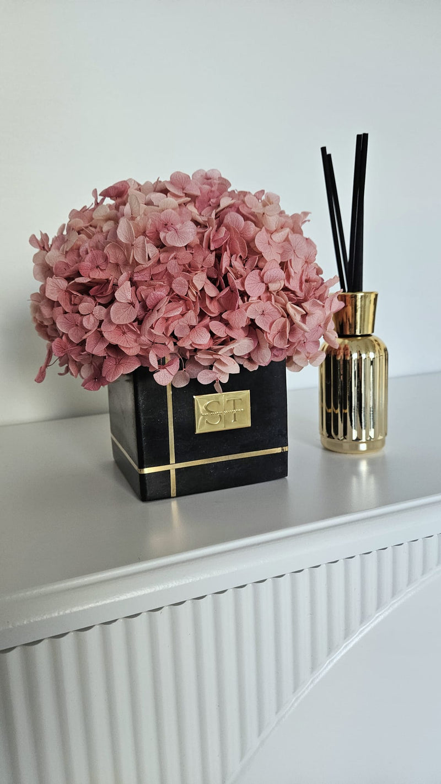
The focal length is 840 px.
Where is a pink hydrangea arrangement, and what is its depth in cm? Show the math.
Location: (180, 284)
Endpoints: (32, 294), (335, 282)
Apparent span = √((335 − 32)² + (294 − 282)²) = 303 px
Real span ≈ 20.0 cm
Distance = focal length × real span ÷ apparent span = 840 × 20.0 ÷ 303 = 55.4 cm
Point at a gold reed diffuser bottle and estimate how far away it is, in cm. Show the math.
Location: (355, 335)
Endpoints: (355, 453), (357, 136)
Apparent span = √((357 − 355)² + (453 − 136)²) = 317 px
Real span ≈ 25.3 cm
Distance = focal length × real span ÷ apparent span = 840 × 25.3 ÷ 317 = 67.0 cm
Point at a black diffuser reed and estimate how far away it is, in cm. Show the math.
Location: (357, 219)
Endpoints: (349, 290), (359, 133)
Apparent span = √((359 − 349)² + (290 − 133)²) = 157 px
Real span ≈ 12.4 cm
Distance = focal length × real span ÷ apparent span = 840 × 12.4 ÷ 157 = 66.3 cm
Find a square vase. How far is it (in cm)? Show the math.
Location: (199, 432)
Endpoints: (113, 440), (286, 424)
Apparent span = √((286 − 113)² + (440 − 424)²) = 174 px
Real span ≈ 12.4 cm
Distance = focal length × real span ÷ apparent span = 840 × 12.4 ÷ 174 = 59.9 cm
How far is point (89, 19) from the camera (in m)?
0.822
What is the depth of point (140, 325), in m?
0.549
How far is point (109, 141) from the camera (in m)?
0.848
